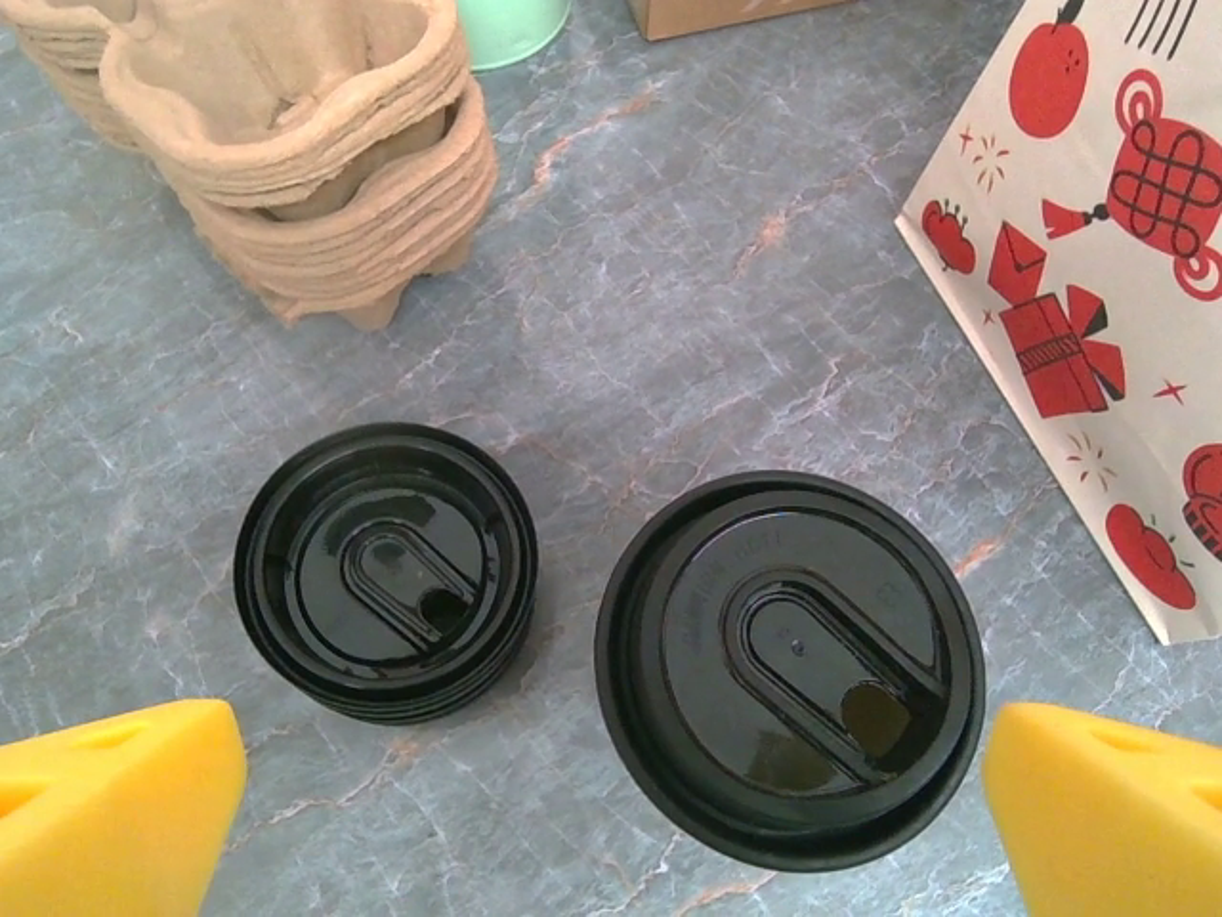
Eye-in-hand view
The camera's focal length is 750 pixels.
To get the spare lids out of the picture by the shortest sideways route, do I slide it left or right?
left
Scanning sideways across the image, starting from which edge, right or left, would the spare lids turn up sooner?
left
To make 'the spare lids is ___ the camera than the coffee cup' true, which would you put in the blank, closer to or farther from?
farther from
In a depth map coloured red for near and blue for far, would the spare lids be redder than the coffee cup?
no
